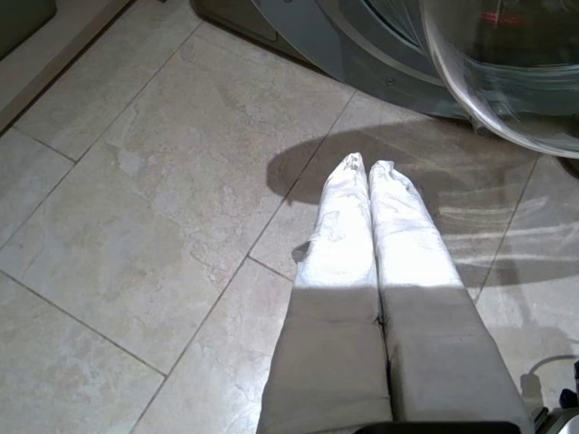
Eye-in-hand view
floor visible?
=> Yes.
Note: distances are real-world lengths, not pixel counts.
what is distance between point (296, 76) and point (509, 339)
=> 0.603 m.
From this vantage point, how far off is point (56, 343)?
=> 0.787 m.
